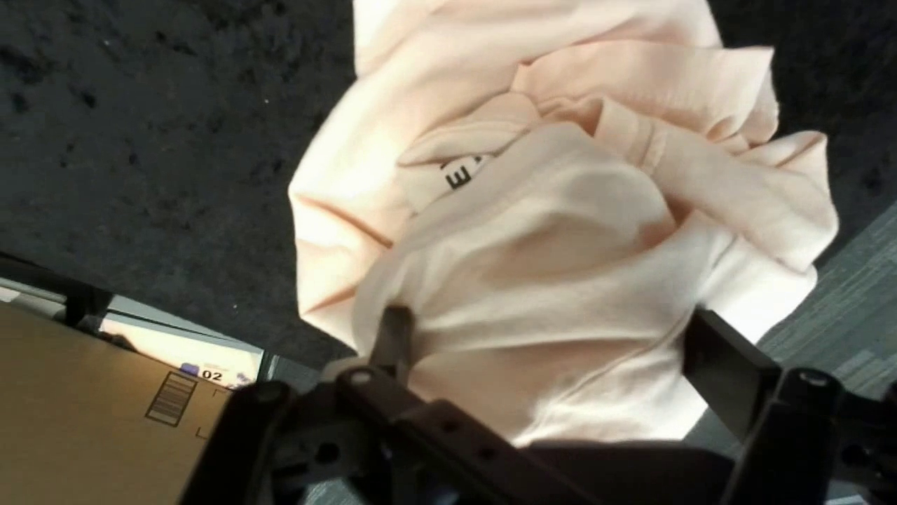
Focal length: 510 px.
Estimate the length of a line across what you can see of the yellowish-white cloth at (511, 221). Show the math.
Physical size ~ 18.8 cm
Edge pixels: (295, 221), (837, 221)
Size in the image = 837 - 295 = 542 px
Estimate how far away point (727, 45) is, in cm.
18.8
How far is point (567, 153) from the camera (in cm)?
14.9
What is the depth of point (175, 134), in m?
0.198
